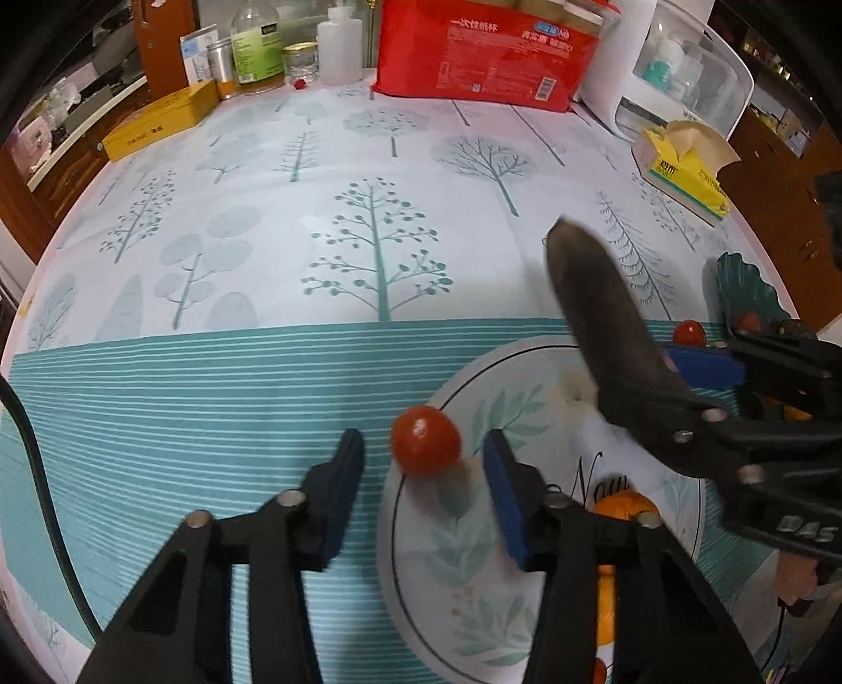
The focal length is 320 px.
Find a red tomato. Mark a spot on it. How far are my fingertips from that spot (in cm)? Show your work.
Where the fingertips would meet: at (419, 440), depth: about 13.1 cm
Red tomato: at (425, 438), depth: about 11.8 cm
Ahead = object depth - fingertip depth = 11.8 - 13.1 = -1.3 cm
Right of the fingertips: about 0.2 cm
Down from the fingertips: about -0.4 cm
Distance = sqrt(ahead^2 + right^2 + down^2) = sqrt((-1.3)^2 + 0.2^2 + (-0.4)^2) = 1.4 cm
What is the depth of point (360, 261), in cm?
17.8
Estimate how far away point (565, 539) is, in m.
0.061
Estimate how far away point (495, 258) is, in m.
0.188
